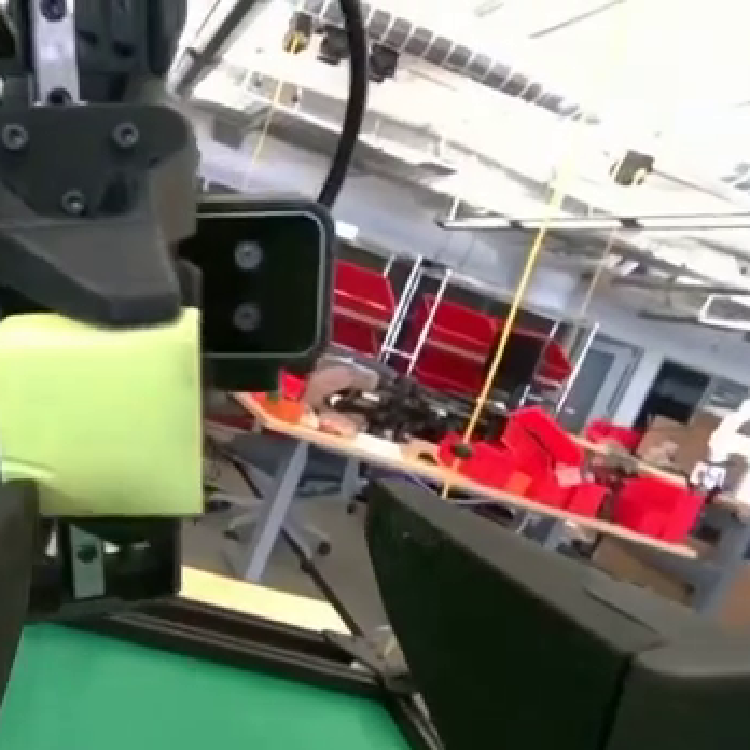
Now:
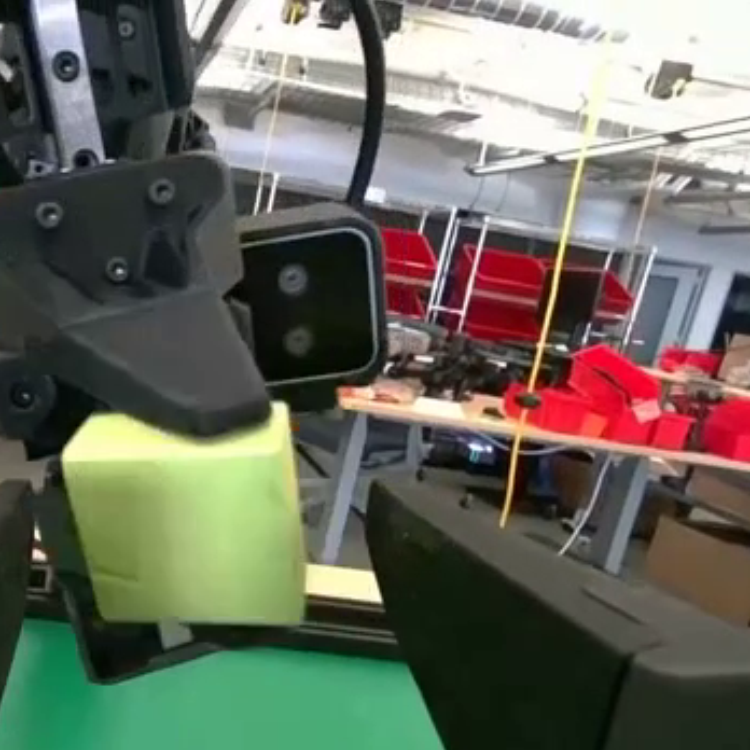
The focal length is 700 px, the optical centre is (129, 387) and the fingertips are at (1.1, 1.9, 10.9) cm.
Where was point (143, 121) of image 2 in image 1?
[123, 88]
